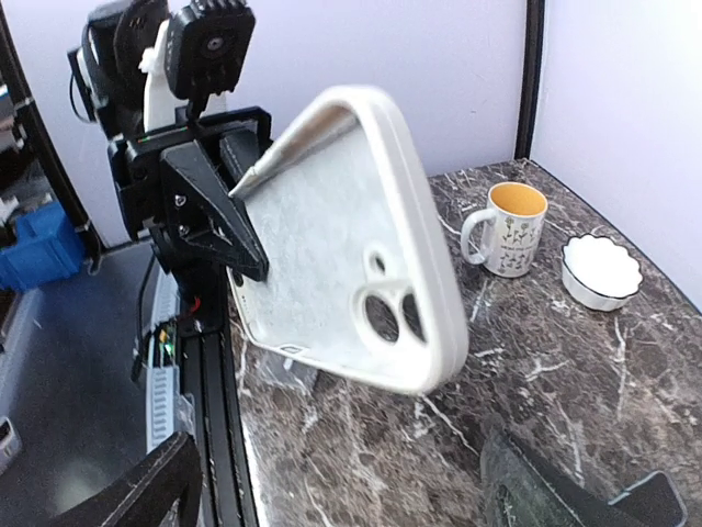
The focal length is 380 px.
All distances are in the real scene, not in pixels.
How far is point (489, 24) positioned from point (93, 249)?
37.43 inches

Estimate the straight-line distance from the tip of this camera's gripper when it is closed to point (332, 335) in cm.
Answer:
3.8

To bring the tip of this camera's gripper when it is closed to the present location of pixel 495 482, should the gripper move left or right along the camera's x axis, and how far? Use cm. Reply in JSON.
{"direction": "right", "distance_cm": 4.3}

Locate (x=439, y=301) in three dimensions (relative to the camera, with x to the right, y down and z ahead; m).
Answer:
(0.019, 0.007, 0.069)

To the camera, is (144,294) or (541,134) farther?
(541,134)

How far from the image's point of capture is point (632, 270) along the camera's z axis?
46.2cm

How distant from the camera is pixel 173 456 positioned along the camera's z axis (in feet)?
0.264

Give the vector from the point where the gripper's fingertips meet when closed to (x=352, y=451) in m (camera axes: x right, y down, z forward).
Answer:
(0.012, 0.150, 0.279)

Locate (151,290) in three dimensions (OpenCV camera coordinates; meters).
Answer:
(-0.326, 0.045, 0.593)

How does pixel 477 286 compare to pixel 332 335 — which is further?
pixel 477 286

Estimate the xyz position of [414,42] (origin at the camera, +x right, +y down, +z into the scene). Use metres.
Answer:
(0.139, -0.421, 0.622)

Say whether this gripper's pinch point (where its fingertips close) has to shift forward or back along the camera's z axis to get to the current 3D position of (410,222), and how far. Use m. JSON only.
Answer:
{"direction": "back", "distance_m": 0.025}

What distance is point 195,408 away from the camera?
1.383 feet

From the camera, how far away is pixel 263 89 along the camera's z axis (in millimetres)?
607

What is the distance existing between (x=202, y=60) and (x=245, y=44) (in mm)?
22

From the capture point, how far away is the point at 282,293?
0.498 ft

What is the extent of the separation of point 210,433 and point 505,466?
1.328ft

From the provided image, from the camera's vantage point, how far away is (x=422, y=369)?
0.244ft

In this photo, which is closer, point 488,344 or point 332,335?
point 332,335

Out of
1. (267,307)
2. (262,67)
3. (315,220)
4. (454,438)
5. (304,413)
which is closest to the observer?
(315,220)

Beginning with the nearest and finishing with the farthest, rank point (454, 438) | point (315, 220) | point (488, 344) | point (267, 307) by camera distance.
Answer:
point (315, 220) < point (267, 307) < point (454, 438) < point (488, 344)

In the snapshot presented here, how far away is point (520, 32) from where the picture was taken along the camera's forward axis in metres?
0.651

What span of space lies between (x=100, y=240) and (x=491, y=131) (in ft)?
2.978

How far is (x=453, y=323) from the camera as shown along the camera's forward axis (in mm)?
70

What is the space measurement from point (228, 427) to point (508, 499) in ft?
1.296

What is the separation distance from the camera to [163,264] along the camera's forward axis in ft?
1.553

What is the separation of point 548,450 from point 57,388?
68.0 centimetres
